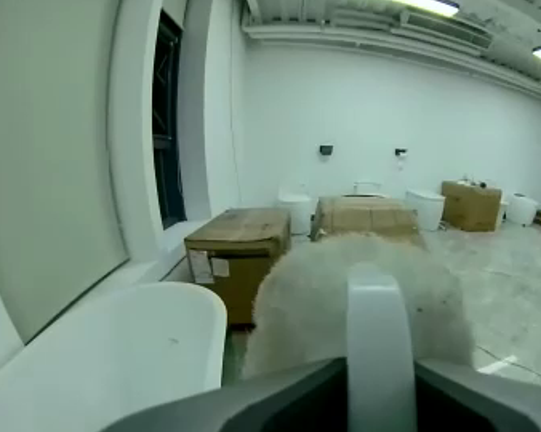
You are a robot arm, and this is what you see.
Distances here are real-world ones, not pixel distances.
From pixel (503, 93) to pixel (296, 55) it is 11.1 ft.
From pixel (492, 352) to pixel (493, 119) it is 13.0 ft.
From pixel (261, 266) to pixel (285, 132) it is 8.0 ft.
The photo places pixel (285, 132) at a depth of 10.5 ft.
